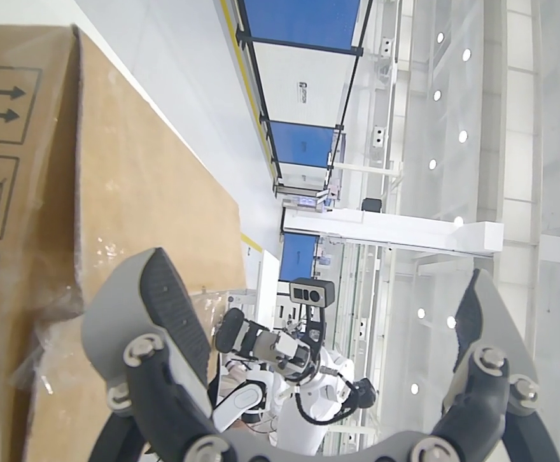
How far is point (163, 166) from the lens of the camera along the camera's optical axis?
0.20 m

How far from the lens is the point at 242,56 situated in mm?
3210

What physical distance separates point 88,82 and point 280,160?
18.151ft

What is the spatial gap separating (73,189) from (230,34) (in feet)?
10.63

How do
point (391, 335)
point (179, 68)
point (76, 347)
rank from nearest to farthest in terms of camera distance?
1. point (76, 347)
2. point (179, 68)
3. point (391, 335)

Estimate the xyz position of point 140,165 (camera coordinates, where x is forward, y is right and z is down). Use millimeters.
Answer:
(174, -73, -34)

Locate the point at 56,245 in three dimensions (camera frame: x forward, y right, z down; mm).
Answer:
(140, -95, 6)

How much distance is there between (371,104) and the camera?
254.40 inches

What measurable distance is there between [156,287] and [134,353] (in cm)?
2.4

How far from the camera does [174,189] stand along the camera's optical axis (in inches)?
8.49

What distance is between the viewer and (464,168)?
5263mm

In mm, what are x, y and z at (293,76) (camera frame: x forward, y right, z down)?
(3471, 153, -1695)

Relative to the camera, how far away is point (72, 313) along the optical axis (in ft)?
0.48

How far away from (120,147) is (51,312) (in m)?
0.08

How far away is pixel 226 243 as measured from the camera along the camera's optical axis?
0.33 meters

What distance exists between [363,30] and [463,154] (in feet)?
12.28

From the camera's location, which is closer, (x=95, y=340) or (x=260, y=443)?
(x=260, y=443)

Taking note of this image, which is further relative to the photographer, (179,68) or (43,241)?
(179,68)

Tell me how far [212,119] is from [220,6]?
858 mm

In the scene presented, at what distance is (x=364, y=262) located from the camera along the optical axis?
674.0cm

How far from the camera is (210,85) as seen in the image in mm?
2527

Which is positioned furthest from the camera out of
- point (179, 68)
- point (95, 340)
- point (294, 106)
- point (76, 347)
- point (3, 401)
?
point (294, 106)

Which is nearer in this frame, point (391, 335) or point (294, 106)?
point (294, 106)
